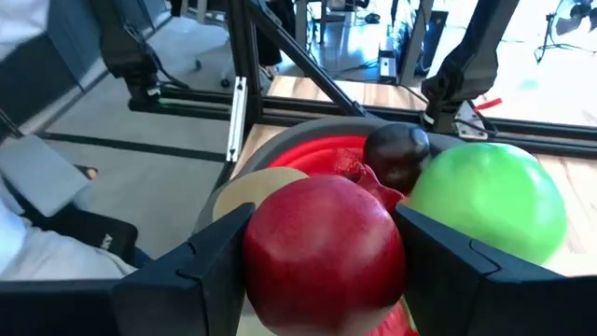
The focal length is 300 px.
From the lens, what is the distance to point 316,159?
28.8 cm

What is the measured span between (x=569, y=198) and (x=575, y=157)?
11.3 centimetres

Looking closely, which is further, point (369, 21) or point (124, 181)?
point (369, 21)

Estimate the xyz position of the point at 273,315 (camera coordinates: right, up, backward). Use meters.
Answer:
(-0.006, -0.040, -0.081)

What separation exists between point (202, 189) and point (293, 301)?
1619 millimetres

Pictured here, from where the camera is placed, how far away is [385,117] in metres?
0.614

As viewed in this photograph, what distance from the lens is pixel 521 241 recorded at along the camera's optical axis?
0.150 metres

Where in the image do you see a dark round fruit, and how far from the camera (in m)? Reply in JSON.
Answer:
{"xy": [396, 157], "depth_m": 0.242}

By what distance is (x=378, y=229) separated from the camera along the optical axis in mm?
82

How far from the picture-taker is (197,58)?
2.597 m

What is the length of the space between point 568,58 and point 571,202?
2.882 meters

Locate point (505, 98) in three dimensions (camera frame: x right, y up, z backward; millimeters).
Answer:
(459, 149, -662)

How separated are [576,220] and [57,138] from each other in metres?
2.470

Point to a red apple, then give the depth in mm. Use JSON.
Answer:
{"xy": [325, 251], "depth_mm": 77}

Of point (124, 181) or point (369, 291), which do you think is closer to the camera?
point (369, 291)

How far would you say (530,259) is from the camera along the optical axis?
0.501 ft

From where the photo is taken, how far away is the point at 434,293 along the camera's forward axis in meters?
0.076

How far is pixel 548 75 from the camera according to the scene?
234.7cm

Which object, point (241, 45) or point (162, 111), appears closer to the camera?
point (241, 45)
